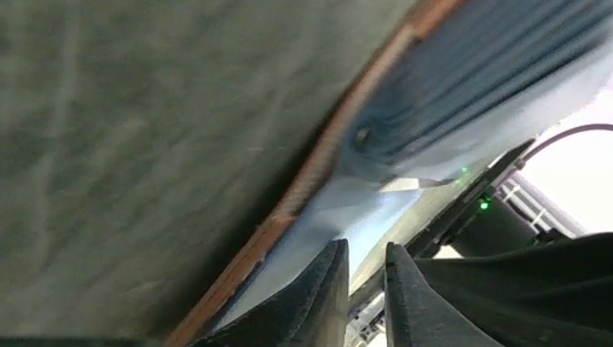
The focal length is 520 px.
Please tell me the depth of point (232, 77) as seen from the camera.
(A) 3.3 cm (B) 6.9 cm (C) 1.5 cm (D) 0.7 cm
B
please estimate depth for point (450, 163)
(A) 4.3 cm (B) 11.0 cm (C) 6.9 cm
B
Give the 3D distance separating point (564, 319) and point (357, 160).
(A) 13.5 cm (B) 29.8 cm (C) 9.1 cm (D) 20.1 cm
C
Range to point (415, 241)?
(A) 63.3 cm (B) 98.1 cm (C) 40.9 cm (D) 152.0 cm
C
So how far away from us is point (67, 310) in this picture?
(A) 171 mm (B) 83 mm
B
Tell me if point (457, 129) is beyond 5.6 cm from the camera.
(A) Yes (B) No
A
